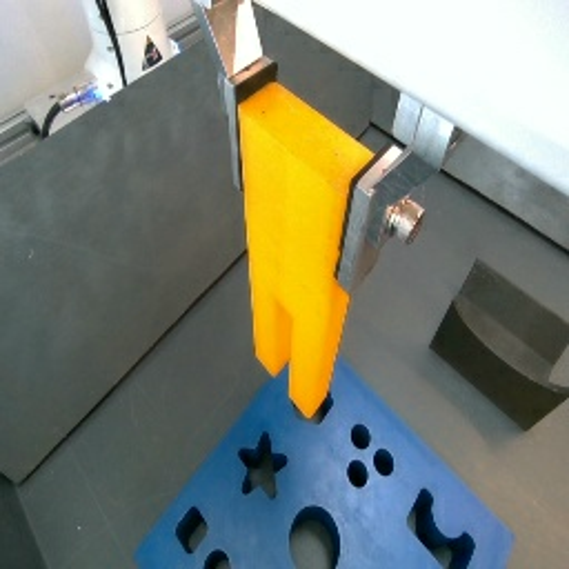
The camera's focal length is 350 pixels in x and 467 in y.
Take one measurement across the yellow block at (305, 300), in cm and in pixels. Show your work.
Real size: about 15.4 cm
Edges: (305, 105), (305, 414)
Size in pixels = 414 - 105 = 309 px
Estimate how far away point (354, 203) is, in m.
0.111
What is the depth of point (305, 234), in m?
0.138
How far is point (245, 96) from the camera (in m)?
0.137
